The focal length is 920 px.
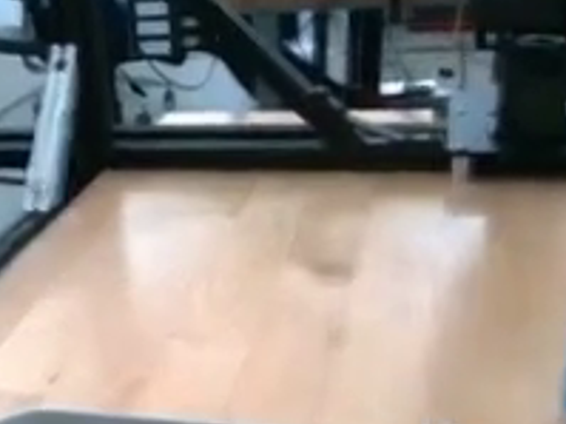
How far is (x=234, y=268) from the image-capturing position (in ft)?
1.974

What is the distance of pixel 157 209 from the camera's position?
716mm

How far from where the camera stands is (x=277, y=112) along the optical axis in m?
0.891

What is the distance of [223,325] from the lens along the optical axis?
52.4 cm

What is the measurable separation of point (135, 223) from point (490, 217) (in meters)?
0.251

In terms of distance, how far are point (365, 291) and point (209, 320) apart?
98 mm

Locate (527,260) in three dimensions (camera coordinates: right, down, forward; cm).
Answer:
(14.8, 3.2, 60.7)

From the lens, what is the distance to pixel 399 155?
2.579 ft

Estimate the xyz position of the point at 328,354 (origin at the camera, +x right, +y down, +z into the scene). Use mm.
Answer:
(23, 75, 493)

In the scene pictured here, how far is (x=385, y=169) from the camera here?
31.17 inches

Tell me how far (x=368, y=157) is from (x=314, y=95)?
0.067 meters

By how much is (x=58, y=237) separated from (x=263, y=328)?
21.6 centimetres

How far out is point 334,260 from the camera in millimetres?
614

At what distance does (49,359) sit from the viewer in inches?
19.13

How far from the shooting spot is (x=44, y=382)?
1.515 ft

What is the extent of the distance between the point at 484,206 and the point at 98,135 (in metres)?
0.319

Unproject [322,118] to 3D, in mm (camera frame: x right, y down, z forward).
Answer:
(29, -75, 791)

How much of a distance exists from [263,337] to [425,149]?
317 mm
